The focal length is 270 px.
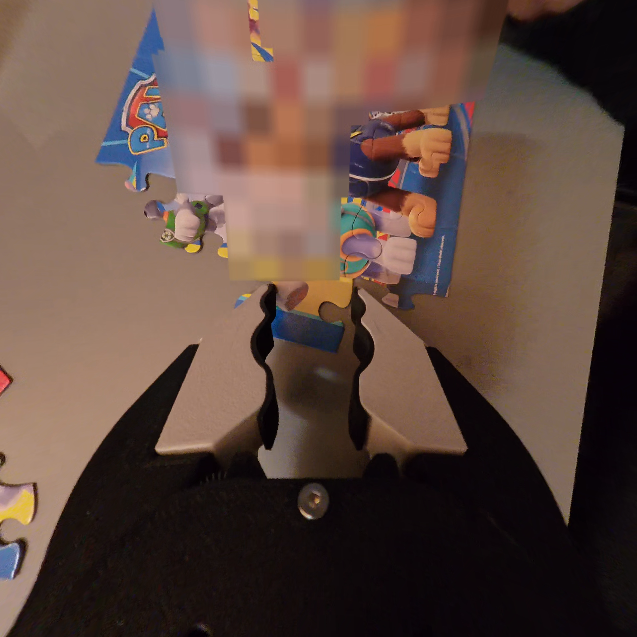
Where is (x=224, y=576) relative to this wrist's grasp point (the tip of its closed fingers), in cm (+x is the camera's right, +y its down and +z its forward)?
(-1.5, 5.4, -11.1)

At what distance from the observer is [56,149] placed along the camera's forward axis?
178mm

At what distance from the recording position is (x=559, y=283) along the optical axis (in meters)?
0.151

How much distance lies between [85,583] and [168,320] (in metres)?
0.132

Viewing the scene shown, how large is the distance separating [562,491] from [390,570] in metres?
0.151

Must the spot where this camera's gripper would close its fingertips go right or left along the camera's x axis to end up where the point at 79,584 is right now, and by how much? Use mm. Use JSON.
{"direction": "left", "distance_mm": 38}

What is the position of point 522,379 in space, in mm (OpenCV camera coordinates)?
(109, 33, 144)

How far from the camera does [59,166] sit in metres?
0.176

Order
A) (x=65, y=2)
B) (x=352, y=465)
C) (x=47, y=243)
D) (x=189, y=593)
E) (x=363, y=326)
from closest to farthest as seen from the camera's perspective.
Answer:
(x=189, y=593) < (x=363, y=326) < (x=352, y=465) < (x=47, y=243) < (x=65, y=2)

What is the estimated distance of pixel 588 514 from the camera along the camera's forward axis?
0.162 meters

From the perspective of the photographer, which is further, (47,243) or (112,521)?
(47,243)

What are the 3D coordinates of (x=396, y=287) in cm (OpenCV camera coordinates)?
(4.5, -1.8, 15.5)

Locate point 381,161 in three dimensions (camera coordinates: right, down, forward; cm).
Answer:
(3.9, -9.9, 16.8)

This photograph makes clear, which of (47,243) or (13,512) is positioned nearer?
(13,512)

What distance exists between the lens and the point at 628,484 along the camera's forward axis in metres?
0.152

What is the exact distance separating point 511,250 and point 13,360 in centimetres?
29.6

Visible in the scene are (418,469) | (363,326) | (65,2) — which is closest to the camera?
(418,469)

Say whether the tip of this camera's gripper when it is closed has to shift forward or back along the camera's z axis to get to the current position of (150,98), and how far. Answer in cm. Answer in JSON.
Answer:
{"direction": "forward", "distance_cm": 2.9}

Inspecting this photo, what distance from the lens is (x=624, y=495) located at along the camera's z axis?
15.1 cm

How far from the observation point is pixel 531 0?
0.139 meters

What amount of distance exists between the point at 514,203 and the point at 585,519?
7.72 inches

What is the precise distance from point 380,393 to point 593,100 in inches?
9.50

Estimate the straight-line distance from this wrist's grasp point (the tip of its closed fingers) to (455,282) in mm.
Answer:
79

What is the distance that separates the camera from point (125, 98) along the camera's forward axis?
0.599 ft

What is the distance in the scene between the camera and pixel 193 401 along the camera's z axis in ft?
0.242

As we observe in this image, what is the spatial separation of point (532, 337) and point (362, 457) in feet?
0.374

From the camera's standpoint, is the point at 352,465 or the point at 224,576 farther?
the point at 352,465
